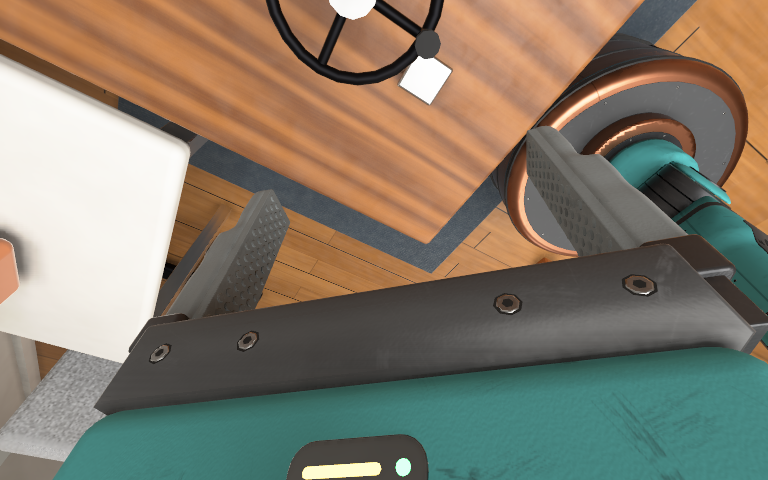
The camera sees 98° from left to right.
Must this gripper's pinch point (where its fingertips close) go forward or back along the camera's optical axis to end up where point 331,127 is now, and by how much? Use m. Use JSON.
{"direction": "forward", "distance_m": 0.356}

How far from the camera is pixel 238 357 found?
0.065 metres

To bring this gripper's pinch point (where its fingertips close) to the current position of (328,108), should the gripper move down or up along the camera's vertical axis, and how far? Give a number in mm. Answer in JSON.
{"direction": "up", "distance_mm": 164}

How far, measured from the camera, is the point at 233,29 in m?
0.428

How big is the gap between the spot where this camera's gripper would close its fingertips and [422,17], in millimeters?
365

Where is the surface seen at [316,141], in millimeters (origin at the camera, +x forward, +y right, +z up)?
(521, -105, 152)

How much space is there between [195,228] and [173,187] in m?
1.159

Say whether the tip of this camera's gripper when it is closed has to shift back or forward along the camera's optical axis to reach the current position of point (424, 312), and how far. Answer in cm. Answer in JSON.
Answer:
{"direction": "back", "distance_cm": 8.9}

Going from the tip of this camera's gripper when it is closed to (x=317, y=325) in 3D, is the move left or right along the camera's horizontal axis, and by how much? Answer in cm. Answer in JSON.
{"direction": "left", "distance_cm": 1.8}

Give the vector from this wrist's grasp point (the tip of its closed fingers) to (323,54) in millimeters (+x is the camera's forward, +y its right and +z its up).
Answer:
(173, -64, 152)

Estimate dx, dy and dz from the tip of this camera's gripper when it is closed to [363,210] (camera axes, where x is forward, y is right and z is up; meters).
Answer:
(0.451, -0.042, 0.026)

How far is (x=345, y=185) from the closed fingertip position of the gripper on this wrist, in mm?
430

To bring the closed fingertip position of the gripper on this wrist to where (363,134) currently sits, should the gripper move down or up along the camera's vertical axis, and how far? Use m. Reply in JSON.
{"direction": "up", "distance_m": 0.134}

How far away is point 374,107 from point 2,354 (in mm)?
2999

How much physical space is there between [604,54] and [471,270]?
1110 mm

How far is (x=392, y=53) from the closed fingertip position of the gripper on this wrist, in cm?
36.4

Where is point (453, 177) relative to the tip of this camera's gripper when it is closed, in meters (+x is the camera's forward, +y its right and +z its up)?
(0.405, 0.109, 0.077)

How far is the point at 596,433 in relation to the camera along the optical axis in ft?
0.133

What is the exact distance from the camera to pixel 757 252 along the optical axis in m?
0.490

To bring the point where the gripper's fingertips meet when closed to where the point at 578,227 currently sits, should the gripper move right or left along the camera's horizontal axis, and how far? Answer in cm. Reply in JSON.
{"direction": "right", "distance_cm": 5.2}
